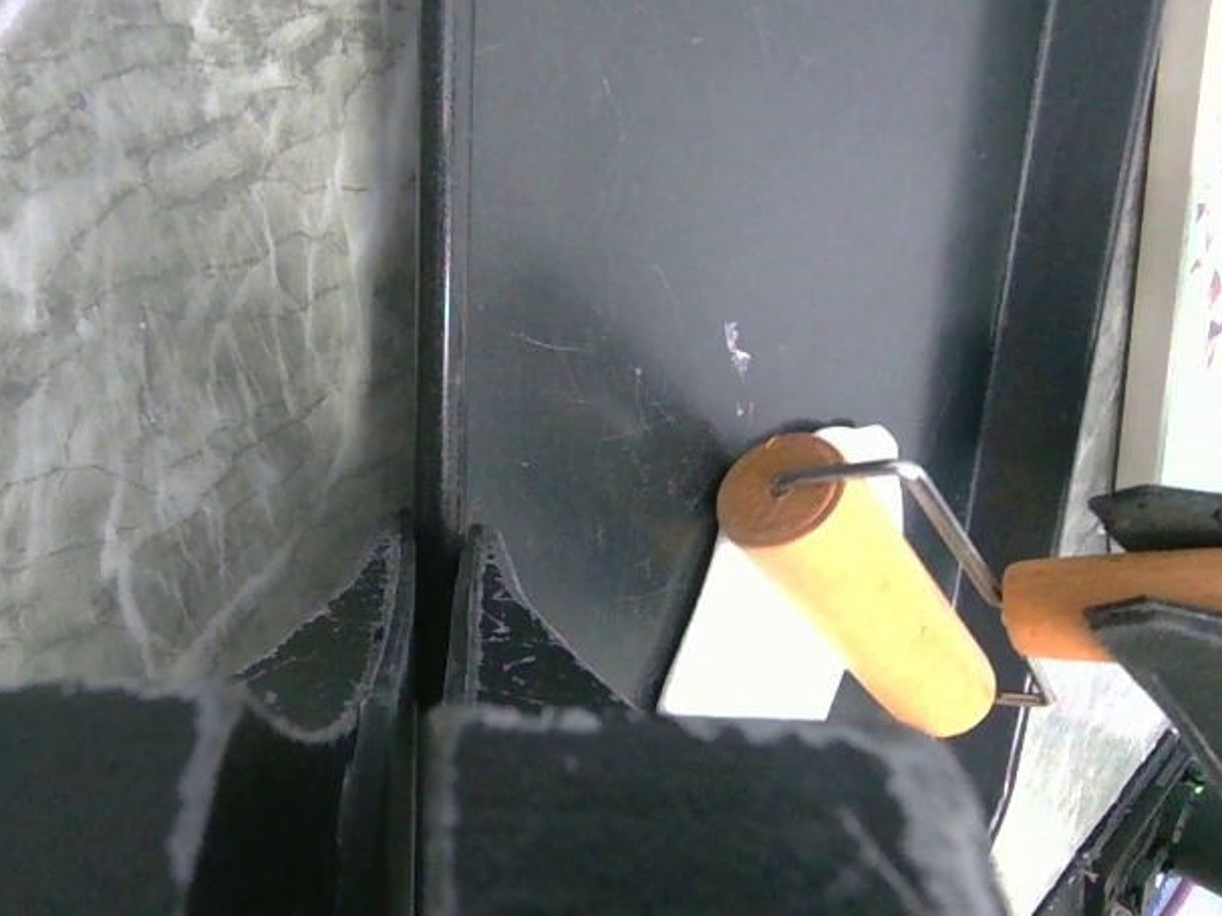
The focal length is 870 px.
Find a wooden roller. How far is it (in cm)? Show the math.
Location: (818, 534)
Edge pixels: (817, 629), (908, 546)
Size in the image = √((908 - 817)² + (629 - 546)²) = 123 px
Real size ≈ 2.8 cm
Depth = focal length · real size / size in the image = 870 · 2.8 / 123 = 19.8 cm
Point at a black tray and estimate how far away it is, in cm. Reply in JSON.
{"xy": [788, 145], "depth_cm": 19.5}
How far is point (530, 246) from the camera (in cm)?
15.8
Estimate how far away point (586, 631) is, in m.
0.187
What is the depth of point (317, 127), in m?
0.132
